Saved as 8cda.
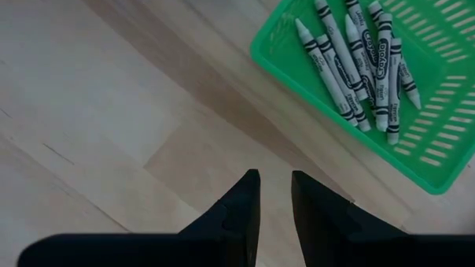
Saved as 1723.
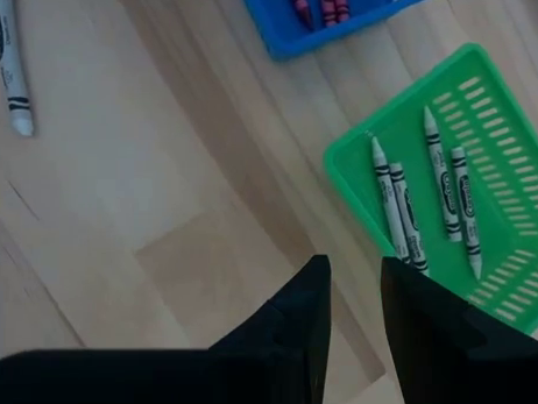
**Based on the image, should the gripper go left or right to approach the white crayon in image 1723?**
Left.

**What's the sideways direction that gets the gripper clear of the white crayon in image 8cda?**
Left.

